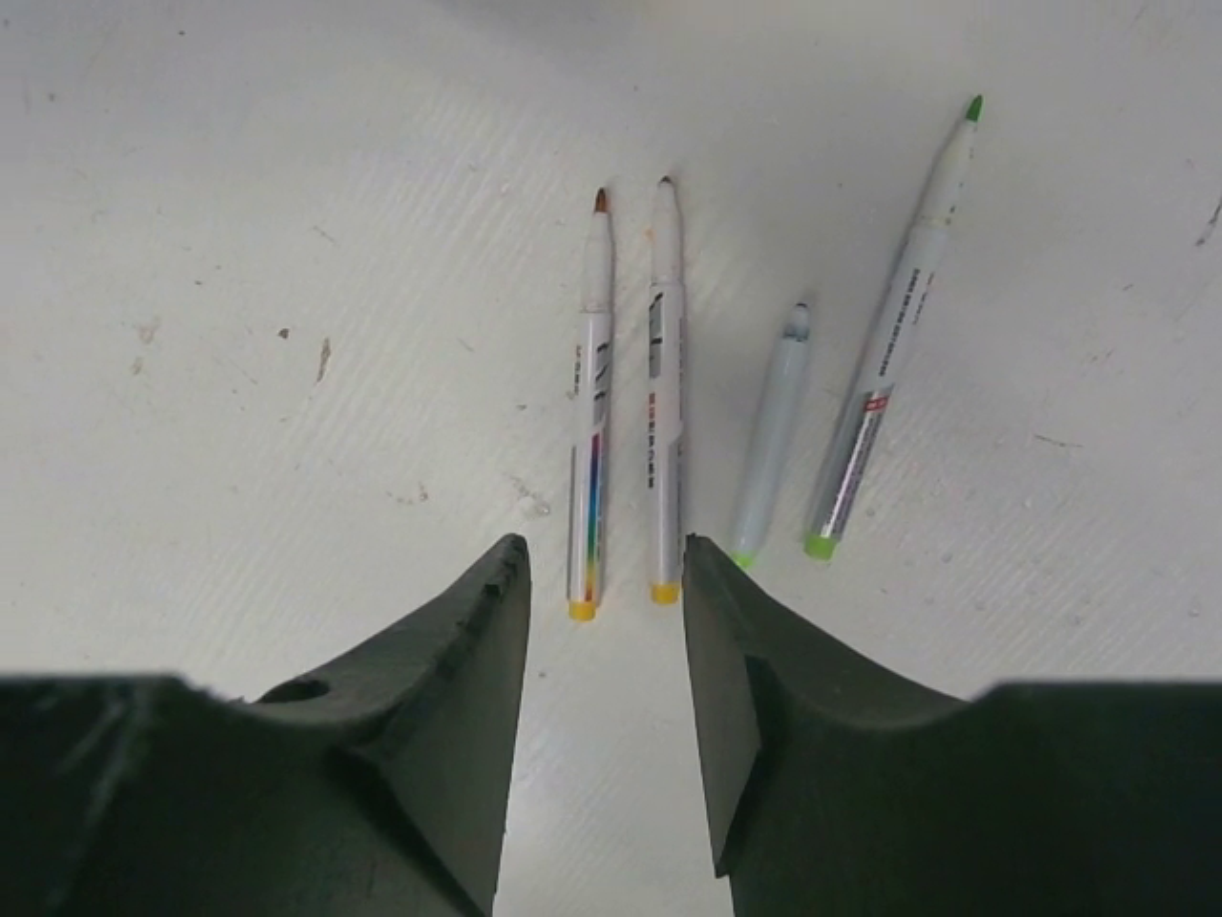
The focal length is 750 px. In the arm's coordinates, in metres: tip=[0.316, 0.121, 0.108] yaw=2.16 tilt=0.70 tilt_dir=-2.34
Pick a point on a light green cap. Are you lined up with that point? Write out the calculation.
Light green cap: pixel (821, 549)
Spot straight below the gripper: (655, 469)
Offset right in the image ≈ 0.051 m
Offset up in the image ≈ -0.023 m
Image right, in the arm's axes = (cos(yaw), sin(yaw)) = (cos(2.16), sin(2.16)) = (-0.556, 0.831)
Image up, in the arm's axes = (-sin(yaw), cos(yaw)) = (-0.831, -0.556)
Move = offset right * image right + offset up * image up = 0.051 * (-0.556, 0.831) + (-0.023) * (-0.831, -0.556) = (-0.009, 0.055) m
Target = tip + move = (0.316, 0.121) + (-0.009, 0.055) = (0.307, 0.176) m
Distance to move = sqrt((-0.009)^2 + 0.055^2) = 0.056 m
Lined up (within 0.02 m)? 0.056 >= 0.02, so no
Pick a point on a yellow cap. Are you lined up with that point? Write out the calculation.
Yellow cap: pixel (663, 593)
Spot straight below the gripper: (655, 469)
Offset right in the image ≈ 0.003 m
Offset up in the image ≈ -0.040 m
Image right, in the arm's axes = (cos(yaw), sin(yaw)) = (cos(2.16), sin(2.16)) = (-0.556, 0.831)
Image up, in the arm's axes = (-sin(yaw), cos(yaw)) = (-0.831, -0.556)
Move = offset right * image right + offset up * image up = 0.003 * (-0.556, 0.831) + (-0.040) * (-0.831, -0.556) = (0.032, 0.025) m
Target = tip + move = (0.316, 0.121) + (0.032, 0.025) = (0.348, 0.146) m
Distance to move = sqrt(0.032^2 + 0.025^2) = 0.041 m
Lined up (within 0.02 m)? 0.041 >= 0.02, so no
